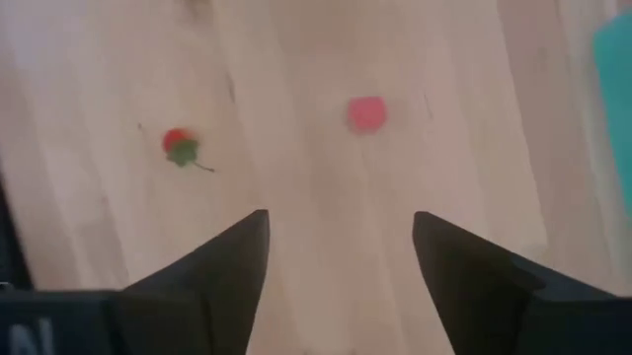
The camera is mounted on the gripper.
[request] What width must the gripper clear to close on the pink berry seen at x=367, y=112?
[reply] Looks like 34 millimetres.
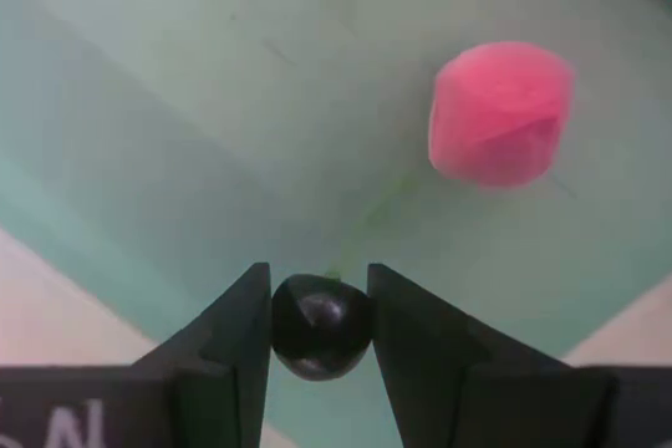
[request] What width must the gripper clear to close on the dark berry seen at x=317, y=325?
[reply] Looks like 24 millimetres.
